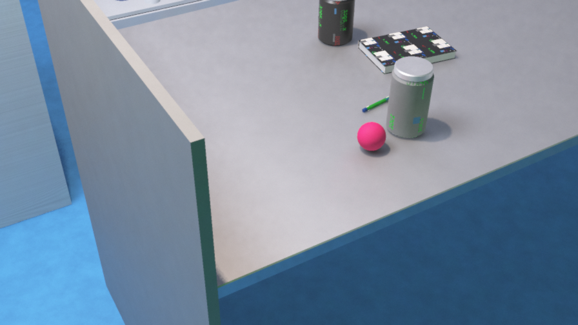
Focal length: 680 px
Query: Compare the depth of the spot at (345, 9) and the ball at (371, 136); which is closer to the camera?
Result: The closer one is the ball at (371, 136).
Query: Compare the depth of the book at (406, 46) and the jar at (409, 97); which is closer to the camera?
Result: The closer one is the jar.
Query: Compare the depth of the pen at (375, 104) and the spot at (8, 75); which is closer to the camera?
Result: The closer one is the pen at (375, 104).
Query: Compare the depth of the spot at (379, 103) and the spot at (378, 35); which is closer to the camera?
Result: The closer one is the spot at (379, 103).
